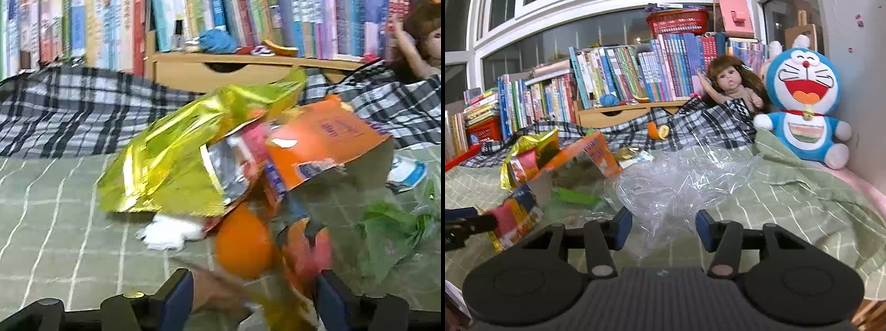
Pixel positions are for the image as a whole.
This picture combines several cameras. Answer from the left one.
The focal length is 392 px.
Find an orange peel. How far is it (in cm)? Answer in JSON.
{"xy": [244, 243], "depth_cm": 24.0}
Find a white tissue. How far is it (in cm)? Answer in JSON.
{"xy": [168, 233], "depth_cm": 25.9}
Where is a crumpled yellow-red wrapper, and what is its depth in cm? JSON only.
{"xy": [285, 324], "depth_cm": 19.5}
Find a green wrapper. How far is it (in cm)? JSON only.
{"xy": [395, 230], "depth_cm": 25.1}
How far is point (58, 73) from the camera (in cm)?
55.9
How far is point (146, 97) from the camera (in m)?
0.605
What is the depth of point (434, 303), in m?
0.219
